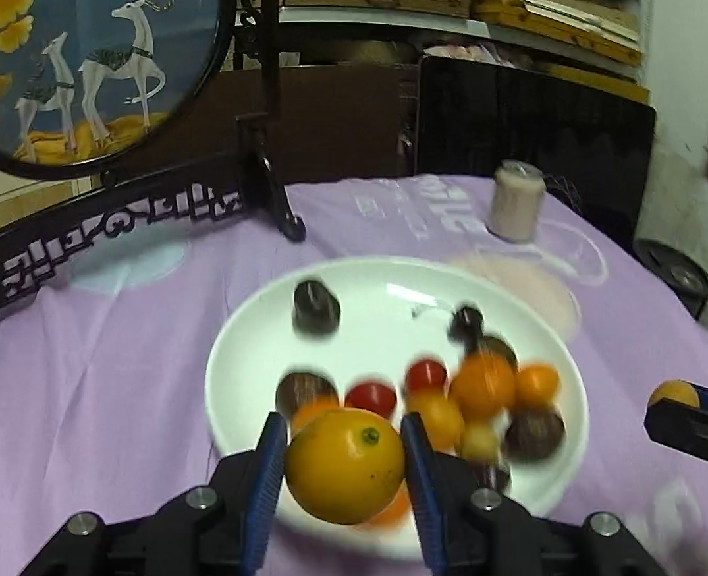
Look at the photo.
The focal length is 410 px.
**Which object has the greater depth, the spot at pixel (x=218, y=488) or the plate at (x=237, y=356)?**
The plate at (x=237, y=356).

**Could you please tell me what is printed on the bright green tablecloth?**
The tablecloth is actually purple, with some pale lettering and shapes on it.

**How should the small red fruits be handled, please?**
Gently, with a light grip.

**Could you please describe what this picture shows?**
A gripper holds a round yellow-orange fruit above a plate of assorted small fruits on a table with a purple cloth, with a decorative framed picture of deer-like animals nearby.

